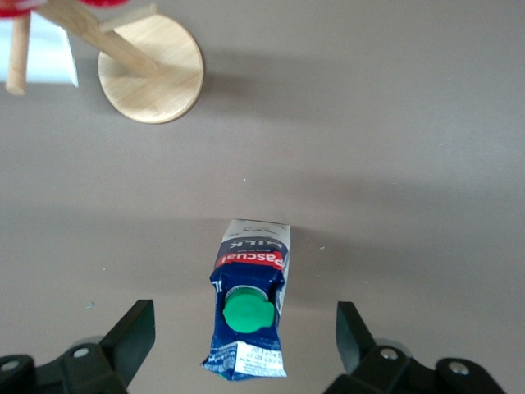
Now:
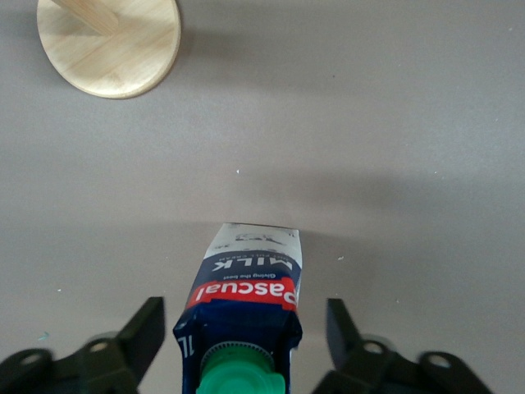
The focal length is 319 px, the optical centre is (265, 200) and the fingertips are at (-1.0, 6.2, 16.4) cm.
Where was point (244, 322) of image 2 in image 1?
[251, 274]
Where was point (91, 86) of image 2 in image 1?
[136, 114]
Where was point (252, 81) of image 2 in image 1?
[256, 112]
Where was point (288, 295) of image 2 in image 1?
[277, 261]
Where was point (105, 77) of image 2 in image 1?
[146, 108]
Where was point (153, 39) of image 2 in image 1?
[184, 81]
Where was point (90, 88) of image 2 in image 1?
[135, 116]
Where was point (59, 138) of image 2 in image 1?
[109, 152]
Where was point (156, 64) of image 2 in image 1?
[185, 99]
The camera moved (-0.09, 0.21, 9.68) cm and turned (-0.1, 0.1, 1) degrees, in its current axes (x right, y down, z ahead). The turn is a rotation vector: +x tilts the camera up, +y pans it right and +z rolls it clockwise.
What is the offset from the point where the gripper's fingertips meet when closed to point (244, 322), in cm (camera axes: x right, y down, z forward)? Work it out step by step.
In image 1: (251, 274)
Lens distortion: small
Without the rotation = (251, 274) rotated by (0.1, -0.1, -1) degrees = (252, 274)
Parallax in y = 274 − 322 = -48 px
Pixels from centre = 274 − 200 = 74 px
Depth = (focal length × move down − pixels from centre × move ahead) ÷ parallax = (319 × 0.21 − 74 × 9.68) ÷ (-48) = (66.99 − 716.32) ÷ (-48) = -649.33 ÷ (-48) = 13.5 cm
Right of the camera = (x − centre x) × depth ÷ focal length = (244 − 265) × 13.5 ÷ 319 = -0.9 cm
Down from the camera = (y − centre y) × depth ÷ focal length = (322 − 200) × 13.5 ÷ 319 = 5.2 cm
From the fingertips = (right, down, depth) − fingertips = (-0.9, 5.2, 13.5) − (-1.0, 6.2, 16.4) = (0.1, -1.0, -2.9) cm
Would closing now pinch that exact spot? maybe
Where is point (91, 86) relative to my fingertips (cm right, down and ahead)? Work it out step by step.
In image 1: (136, 114)
Lens distortion: small
Without the rotation = (136, 114) rotated by (0.1, -0.1, -1) degrees = (134, 116)
Parallax in x = 134 − 91 = 43 px
Pixels from centre = 134 − 265 = -131 px
Depth = (focal length × move right − pixels from centre × move ahead) ÷ parallax = (319 × (-0.09) − (-131) × 9.68) ÷ 43 = (-28.71 − (-1268.08)) ÷ 43 = 1239.37 ÷ 43 = 28.8 cm
Right of the camera ≈ -15.9 cm
Down from the camera ≈ -10.4 cm
From the fingertips = (right, down, depth) − fingertips = (-15.9, -10.4, 28.8) − (-1.0, 6.2, 16.4) = (-14.9, -16.6, 12.4) cm
Would closing now pinch that exact spot? no
